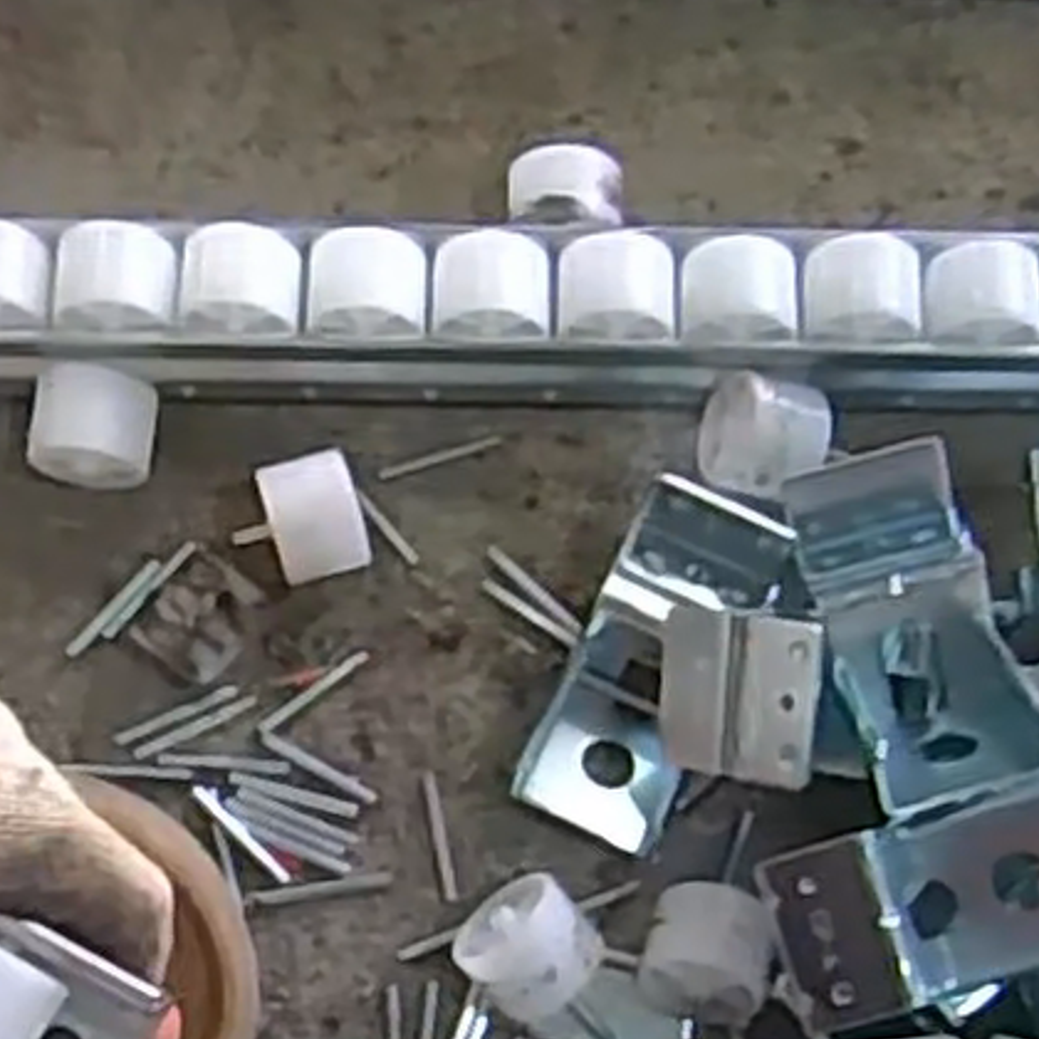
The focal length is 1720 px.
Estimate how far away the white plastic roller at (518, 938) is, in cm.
47.6
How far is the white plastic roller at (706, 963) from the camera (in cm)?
47.9
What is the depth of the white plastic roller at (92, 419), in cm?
50.0
